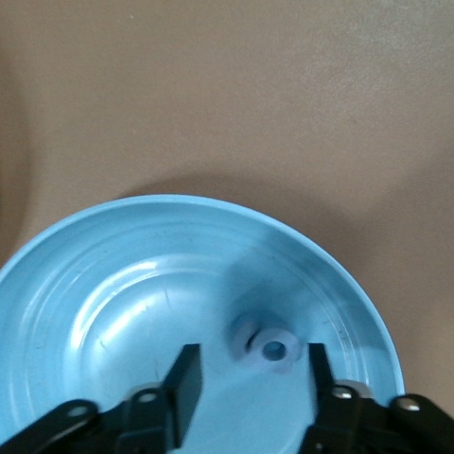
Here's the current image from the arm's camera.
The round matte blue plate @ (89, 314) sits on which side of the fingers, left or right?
left
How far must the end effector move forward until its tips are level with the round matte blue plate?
1.7 cm
